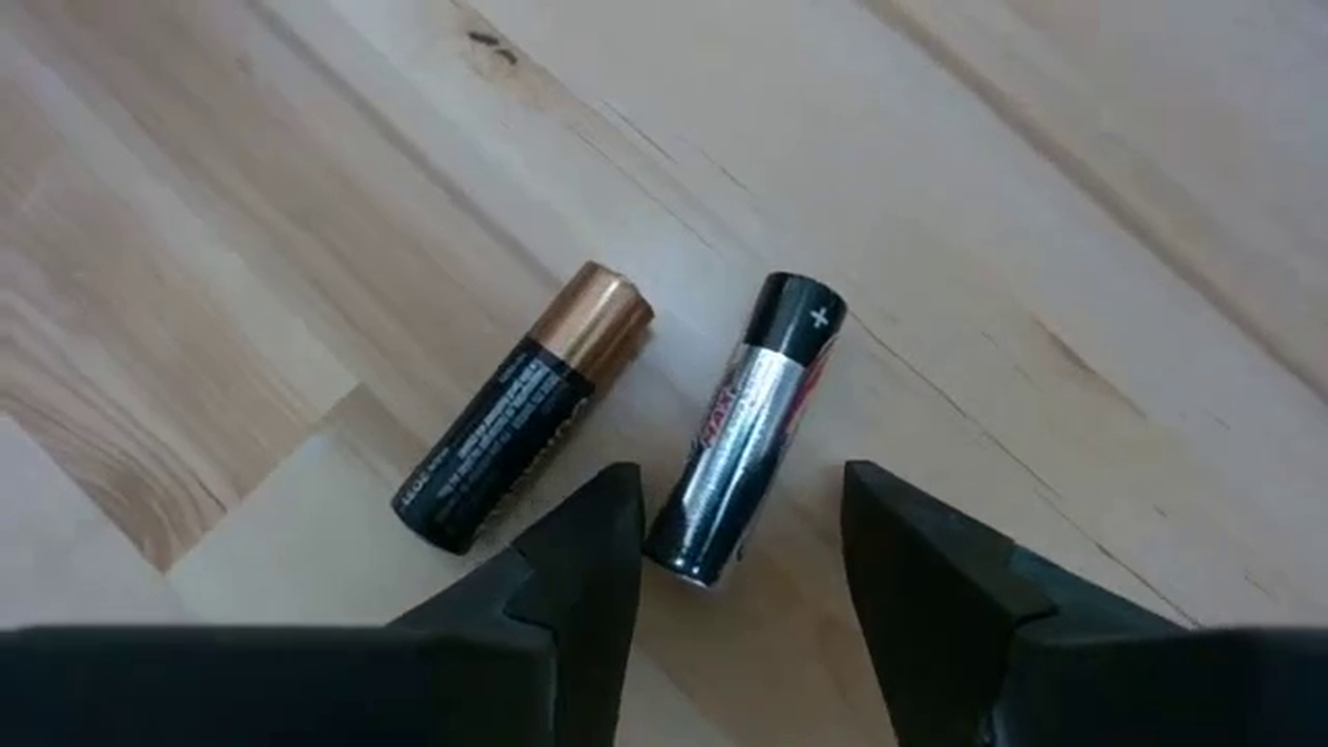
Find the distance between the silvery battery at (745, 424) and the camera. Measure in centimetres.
Its depth is about 10.4 cm.
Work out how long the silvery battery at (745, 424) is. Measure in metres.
Probably 0.050 m.
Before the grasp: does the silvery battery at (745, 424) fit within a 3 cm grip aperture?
Yes.
